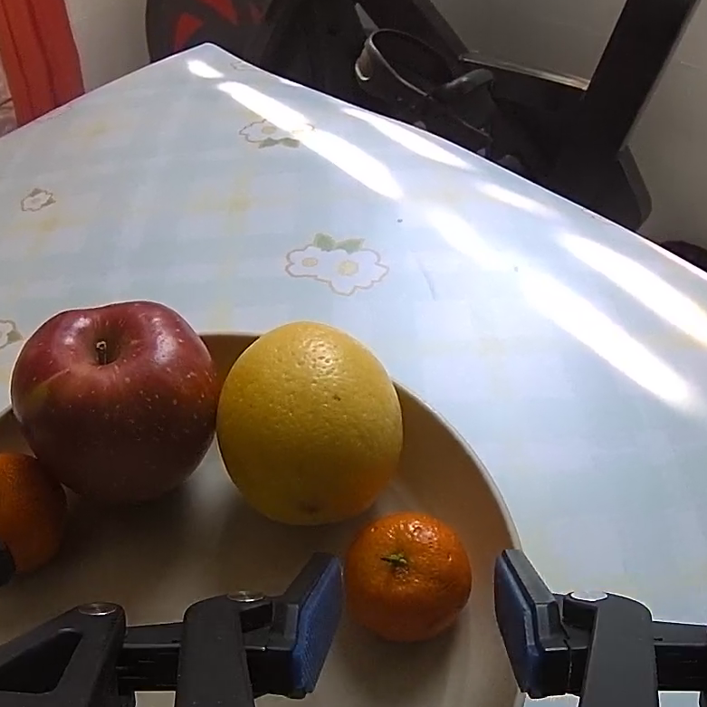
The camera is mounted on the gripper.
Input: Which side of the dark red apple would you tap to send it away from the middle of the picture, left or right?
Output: Right
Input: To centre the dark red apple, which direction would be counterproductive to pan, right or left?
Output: Right
